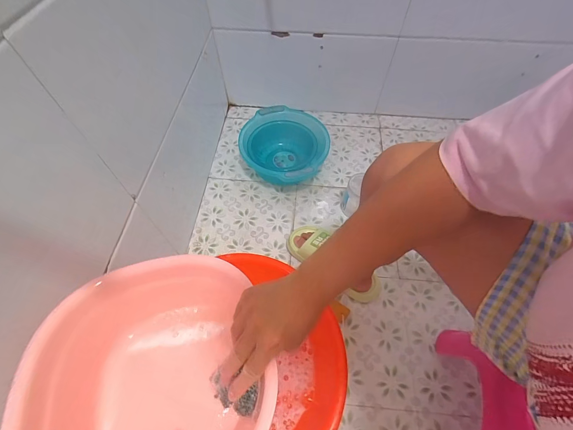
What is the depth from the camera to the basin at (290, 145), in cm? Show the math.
Opposite edges: (237, 145), (330, 145)
True size parallel to the image plane: about 31.6 cm
Size in pixels = 330 - 237 = 93 px
Focal length: about 280 px
Depth = focal length * true size / size in pixels = 280 * 31.6 / 93 = 95.1 cm
